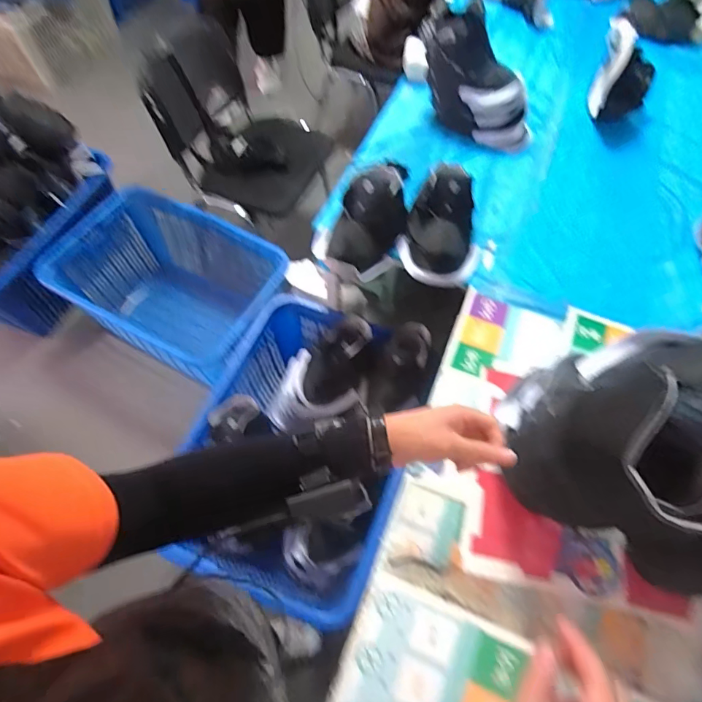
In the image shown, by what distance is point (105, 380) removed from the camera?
171.7 centimetres

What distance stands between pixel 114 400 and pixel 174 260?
60.7 centimetres

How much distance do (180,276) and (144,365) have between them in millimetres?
400

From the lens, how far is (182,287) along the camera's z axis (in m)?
1.891

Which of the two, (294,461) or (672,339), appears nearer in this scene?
(294,461)

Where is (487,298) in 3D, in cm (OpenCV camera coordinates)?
(32.3, -12.5, 106.0)

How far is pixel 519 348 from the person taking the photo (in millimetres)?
993

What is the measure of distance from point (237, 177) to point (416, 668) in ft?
5.222

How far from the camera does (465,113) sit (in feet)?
4.288

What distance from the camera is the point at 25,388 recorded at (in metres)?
1.626

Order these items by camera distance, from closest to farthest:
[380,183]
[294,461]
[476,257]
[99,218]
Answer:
[294,461]
[380,183]
[476,257]
[99,218]

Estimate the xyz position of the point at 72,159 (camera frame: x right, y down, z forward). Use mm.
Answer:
(-1028, -708, 1657)

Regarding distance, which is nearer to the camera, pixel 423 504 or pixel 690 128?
pixel 423 504

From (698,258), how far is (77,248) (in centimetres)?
192.5

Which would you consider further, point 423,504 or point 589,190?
point 589,190

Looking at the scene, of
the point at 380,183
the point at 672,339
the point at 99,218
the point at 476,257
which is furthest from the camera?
the point at 99,218

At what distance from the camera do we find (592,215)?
120.7 centimetres

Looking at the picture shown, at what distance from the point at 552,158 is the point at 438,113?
358 millimetres

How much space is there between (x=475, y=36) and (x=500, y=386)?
3.043ft

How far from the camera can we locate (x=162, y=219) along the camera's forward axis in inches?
67.82

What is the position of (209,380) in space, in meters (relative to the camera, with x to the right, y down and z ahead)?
(-0.472, 0.099, 1.499)

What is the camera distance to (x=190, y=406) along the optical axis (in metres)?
1.756

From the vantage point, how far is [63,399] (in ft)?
5.477
